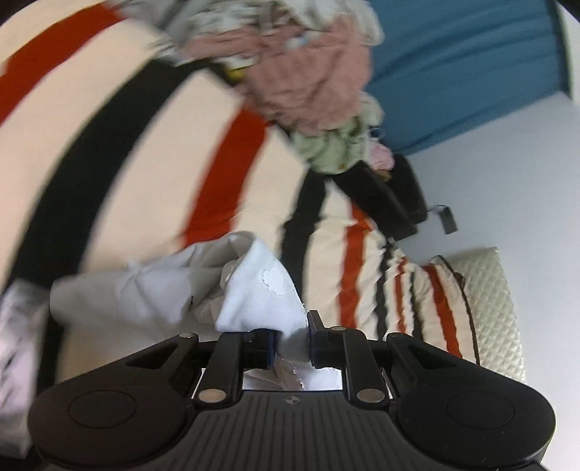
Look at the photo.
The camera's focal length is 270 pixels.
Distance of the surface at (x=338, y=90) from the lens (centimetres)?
Around 96.5 cm.
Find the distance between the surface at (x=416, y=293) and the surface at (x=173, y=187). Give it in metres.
About 1.096 m.
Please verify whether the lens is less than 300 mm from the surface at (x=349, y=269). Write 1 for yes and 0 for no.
0
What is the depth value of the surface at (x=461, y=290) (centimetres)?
About 115.7 cm.
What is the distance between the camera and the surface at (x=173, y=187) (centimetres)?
The surface at (x=173, y=187) sits about 34.4 cm away.
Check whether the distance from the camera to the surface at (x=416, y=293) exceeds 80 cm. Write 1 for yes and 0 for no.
1
